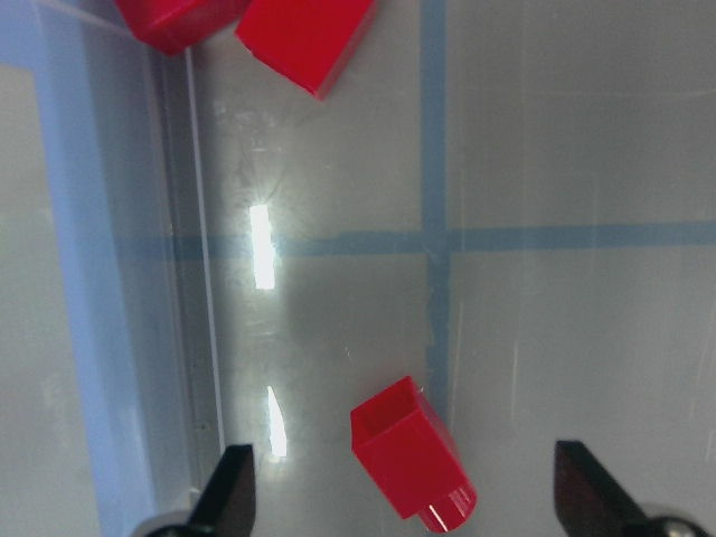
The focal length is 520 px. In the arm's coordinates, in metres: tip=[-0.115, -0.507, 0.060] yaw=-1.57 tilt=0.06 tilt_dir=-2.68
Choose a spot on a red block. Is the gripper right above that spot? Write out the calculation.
Red block: at (404, 444)
Where the gripper would land: (385, 370)
Error right in the picture ≈ 0.005 m
Error up in the picture ≈ -0.014 m
Picture right, in the arm's axes = (cos(yaw), sin(yaw)) = (cos(-1.57), sin(-1.57)) = (0.001, -1.000)
Picture up, in the arm's axes = (-sin(yaw), cos(yaw)) = (1.000, 0.001)
Move = error right × picture right + error up × picture up = 0.005 × (0.001, -1.000) + (-0.014) × (1.000, 0.001) = (-0.014, -0.005) m
Goal = tip + move = (-0.115, -0.507) + (-0.014, -0.005) = (-0.129, -0.512) m
Length of the move = √((-0.014)² + (-0.005)²) = 0.015 m
Lined up (within 0.02 m)? 0.015 < 0.02, so yes
